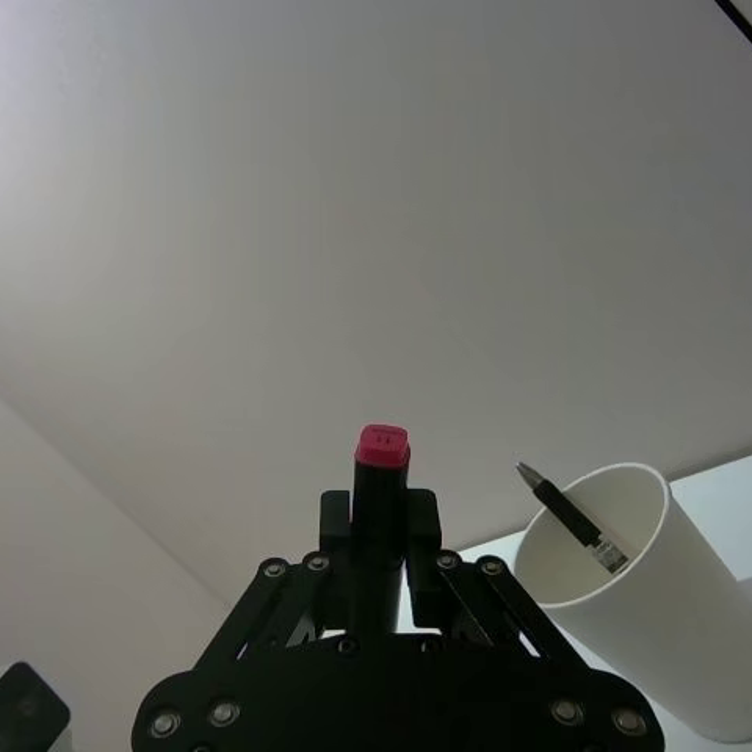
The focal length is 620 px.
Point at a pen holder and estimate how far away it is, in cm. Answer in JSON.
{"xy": [671, 619], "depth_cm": 25.9}
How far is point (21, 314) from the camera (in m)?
0.770
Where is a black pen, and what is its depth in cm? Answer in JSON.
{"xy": [577, 524], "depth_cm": 32.0}
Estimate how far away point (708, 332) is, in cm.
38.7
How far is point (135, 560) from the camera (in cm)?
95.2
